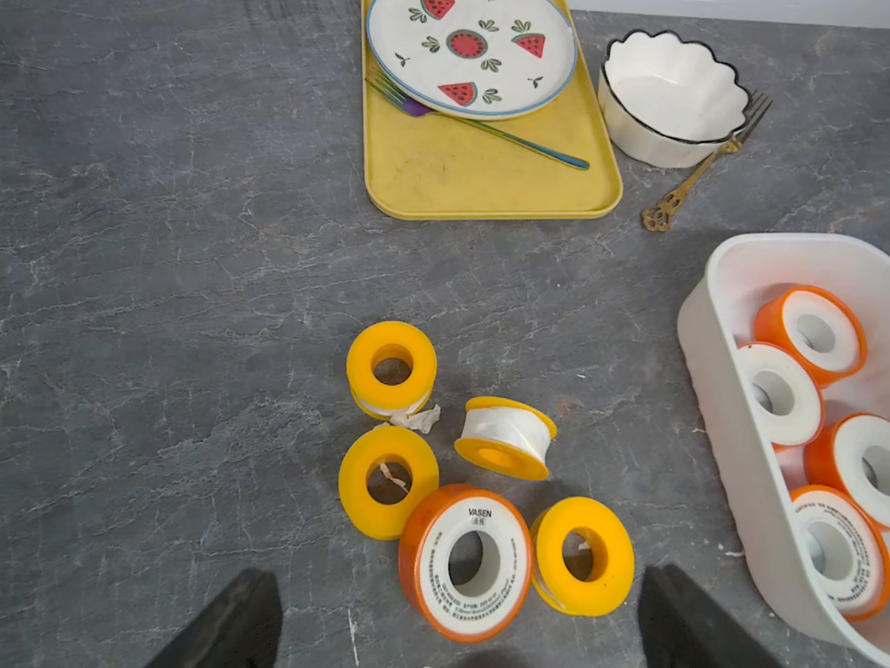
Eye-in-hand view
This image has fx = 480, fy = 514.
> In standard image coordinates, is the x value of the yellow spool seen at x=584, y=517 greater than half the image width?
yes
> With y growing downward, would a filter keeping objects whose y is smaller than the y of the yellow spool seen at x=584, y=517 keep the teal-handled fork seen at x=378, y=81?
yes
